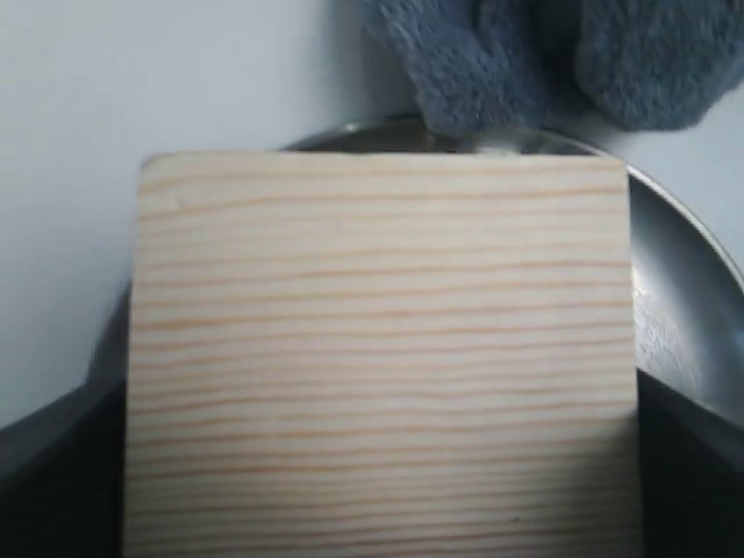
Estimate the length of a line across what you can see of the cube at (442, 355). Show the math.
Physical size ≈ 7.0 cm
Edges: (129, 355), (632, 355)
Size in the image = 632 − 129 = 503 px
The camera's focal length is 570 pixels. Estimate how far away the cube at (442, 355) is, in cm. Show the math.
Distance from the camera = focal length × physical size ÷ size in the image = 570 × 7.0 ÷ 503 = 7.9 cm
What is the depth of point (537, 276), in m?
0.083
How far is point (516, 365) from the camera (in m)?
0.081
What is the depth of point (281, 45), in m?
0.236
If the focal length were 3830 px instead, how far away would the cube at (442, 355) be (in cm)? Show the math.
Distance from the camera = focal length × physical size ÷ size in the image = 3830 × 7.0 ÷ 503 = 53.3 cm
